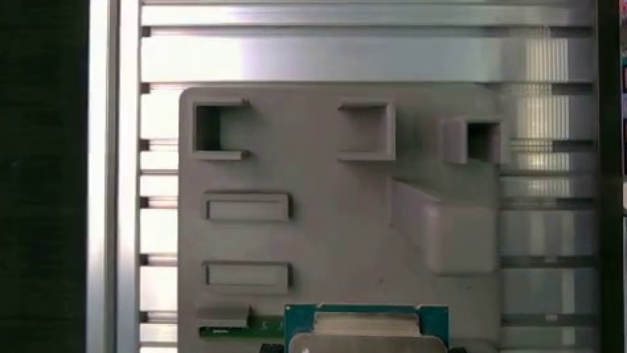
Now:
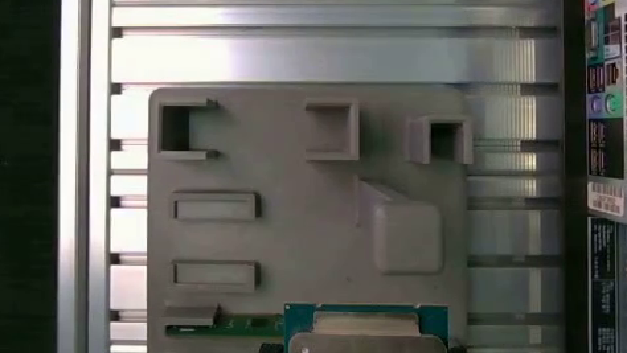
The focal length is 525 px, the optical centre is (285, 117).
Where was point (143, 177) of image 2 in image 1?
[173, 178]
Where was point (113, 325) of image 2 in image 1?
[142, 327]
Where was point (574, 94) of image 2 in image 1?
[609, 94]
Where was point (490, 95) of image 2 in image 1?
[521, 95]
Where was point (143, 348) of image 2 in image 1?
[173, 350]
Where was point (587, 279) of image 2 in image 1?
[623, 280]
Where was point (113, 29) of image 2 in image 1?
[142, 28]
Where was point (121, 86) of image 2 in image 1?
[149, 86]
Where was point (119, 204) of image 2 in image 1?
[148, 204]
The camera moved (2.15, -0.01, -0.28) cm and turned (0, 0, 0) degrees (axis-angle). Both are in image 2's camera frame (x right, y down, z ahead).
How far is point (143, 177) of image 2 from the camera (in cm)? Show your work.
In image 1: (173, 178)
Lens distortion: small
Corrected for the turn = (173, 178) rotated by (0, 0, 0) degrees = (173, 178)
Parallax in x = 173 − 143 = 30 px
Pixels from centre = 173 − 285 = -112 px
Depth = (focal length × move right − pixels from centre × move ahead) / parallax = (525 × 2.15 − (-112) × (-0.28)) / 30 = (1128.75 − 31.36) / 30 = 1097.39 / 30 = 36.6 cm
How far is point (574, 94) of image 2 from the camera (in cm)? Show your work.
In image 1: (609, 94)
Lens distortion: small
Corrected for the turn = (609, 94) rotated by (0, 0, 0) degrees = (609, 94)
Parallax in x = 609 − 574 = 35 px
Pixels from centre = 609 − 285 = 324 px
Depth = (focal length × move right − pixels from centre × move ahead) / parallax = (525 × 2.15 − 324 × (-0.28)) / 35 = (1128.75 − (-90.72)) / 35 = 1219.47 / 35 = 34.8 cm
